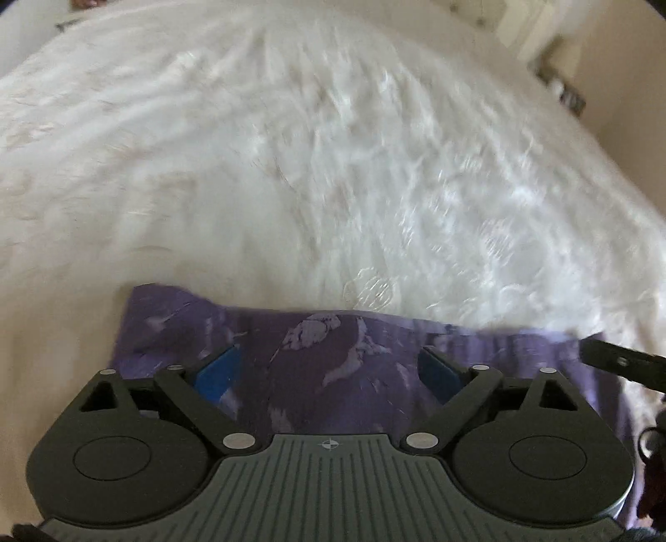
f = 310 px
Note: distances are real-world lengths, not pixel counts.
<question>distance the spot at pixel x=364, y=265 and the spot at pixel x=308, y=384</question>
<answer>The distance separating the spot at pixel x=364, y=265 and the spot at pixel x=308, y=384 is roughly 10.5 cm.</answer>
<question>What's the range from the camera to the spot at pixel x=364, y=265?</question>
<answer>The spot at pixel x=364, y=265 has a depth from the camera of 23.2 cm.</answer>
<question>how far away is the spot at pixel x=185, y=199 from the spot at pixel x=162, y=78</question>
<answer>A straight line from the spot at pixel x=162, y=78 to the spot at pixel x=185, y=199 would be 23.8 cm long.</answer>
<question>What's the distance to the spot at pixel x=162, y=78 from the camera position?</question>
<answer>Relative to the camera, the spot at pixel x=162, y=78 sits at a depth of 29.1 cm.</answer>
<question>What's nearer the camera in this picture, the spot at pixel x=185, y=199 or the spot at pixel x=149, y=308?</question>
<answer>In this photo, of the spot at pixel x=185, y=199 and the spot at pixel x=149, y=308, the one closer to the camera is the spot at pixel x=149, y=308.</answer>
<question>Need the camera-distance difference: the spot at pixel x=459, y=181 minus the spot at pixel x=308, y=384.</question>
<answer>Relative to the spot at pixel x=308, y=384, the spot at pixel x=459, y=181 is further back by 16.6 cm.</answer>
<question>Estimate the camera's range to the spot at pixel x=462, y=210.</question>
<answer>The camera sees the spot at pixel x=462, y=210 at a depth of 30.4 cm.</answer>
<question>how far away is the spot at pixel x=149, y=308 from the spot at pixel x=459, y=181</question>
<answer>The distance of the spot at pixel x=459, y=181 from the spot at pixel x=149, y=308 is about 33.3 cm.</answer>
